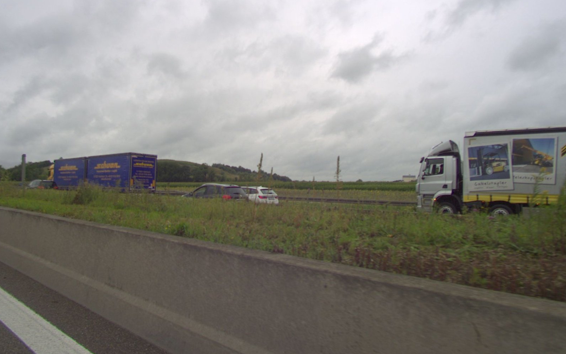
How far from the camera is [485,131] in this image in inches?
623

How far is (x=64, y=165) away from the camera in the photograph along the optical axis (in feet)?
118

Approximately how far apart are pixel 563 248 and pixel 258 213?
11.8 feet

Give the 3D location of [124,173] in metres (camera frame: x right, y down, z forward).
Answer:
(-13.14, -0.28, 28.42)

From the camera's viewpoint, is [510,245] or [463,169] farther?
[463,169]

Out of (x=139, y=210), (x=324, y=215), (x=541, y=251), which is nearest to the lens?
(x=541, y=251)

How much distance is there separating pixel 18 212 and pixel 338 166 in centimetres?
566

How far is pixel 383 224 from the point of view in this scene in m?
4.16

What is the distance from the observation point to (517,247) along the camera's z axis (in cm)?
307

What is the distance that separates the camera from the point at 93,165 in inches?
1285

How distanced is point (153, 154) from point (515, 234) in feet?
94.8

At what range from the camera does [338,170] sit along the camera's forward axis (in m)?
4.21

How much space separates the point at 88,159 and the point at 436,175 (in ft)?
99.5

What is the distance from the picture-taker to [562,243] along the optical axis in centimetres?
310

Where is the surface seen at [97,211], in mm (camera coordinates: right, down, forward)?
(-3500, 639, 6419)

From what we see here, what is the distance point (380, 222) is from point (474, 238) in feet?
3.73

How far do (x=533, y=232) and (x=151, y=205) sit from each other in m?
5.94

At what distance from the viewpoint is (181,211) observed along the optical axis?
6.14 m

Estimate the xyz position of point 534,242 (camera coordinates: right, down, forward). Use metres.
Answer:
(2.11, 0.53, 3.16)

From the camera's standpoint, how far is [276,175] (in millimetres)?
5365

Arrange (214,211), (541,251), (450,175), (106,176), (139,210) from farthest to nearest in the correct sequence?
1. (106,176)
2. (450,175)
3. (139,210)
4. (214,211)
5. (541,251)

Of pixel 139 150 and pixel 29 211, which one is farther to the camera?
pixel 139 150

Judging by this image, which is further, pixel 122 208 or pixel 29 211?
pixel 122 208
